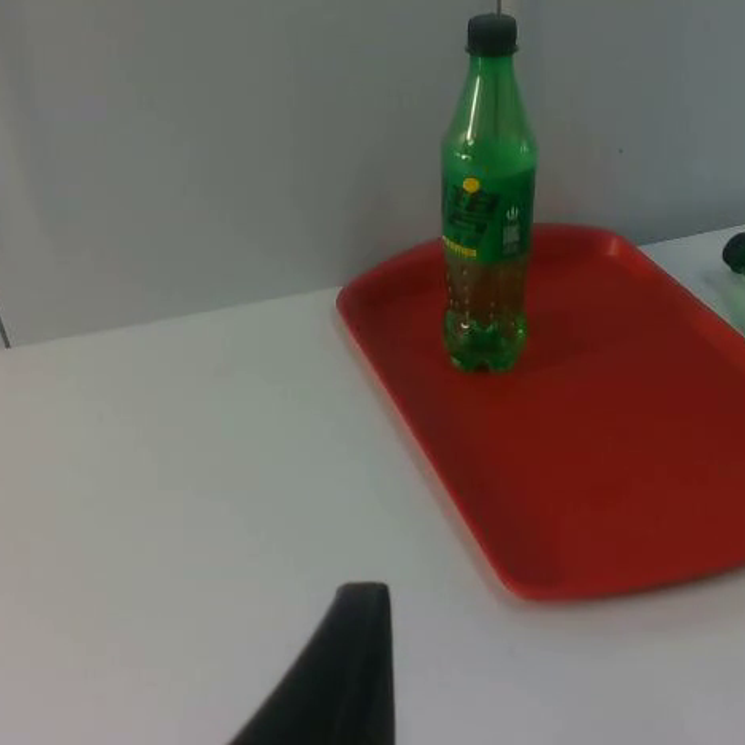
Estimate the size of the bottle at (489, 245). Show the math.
Physical size: about 23.5 cm
Opposite edges: (489, 15), (489, 370)
Size in pixels = 370 - 15 = 355 px
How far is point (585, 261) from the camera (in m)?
0.804
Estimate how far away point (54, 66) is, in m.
0.605
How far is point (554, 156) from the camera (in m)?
0.767
